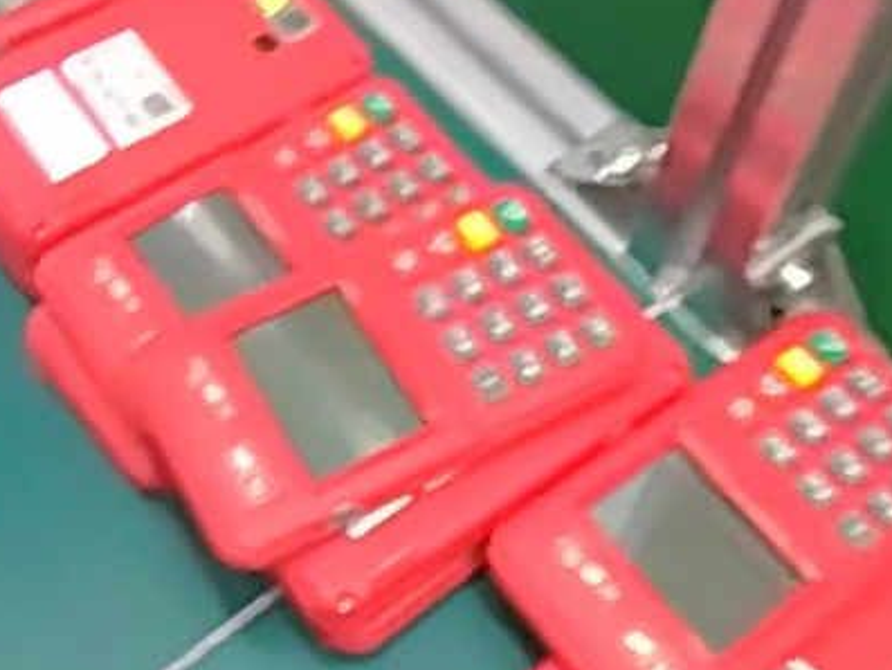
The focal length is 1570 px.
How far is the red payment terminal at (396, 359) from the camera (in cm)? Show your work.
Edges: (167, 484), (596, 258)
Actual size ~ 13.4 cm
Apparent size = sqrt((596 - 167)**2 + (484 - 258)**2) = 485 px
Depth = focal length * actual size / apparent size = 1570 * 13.4 / 485 = 43.4 cm
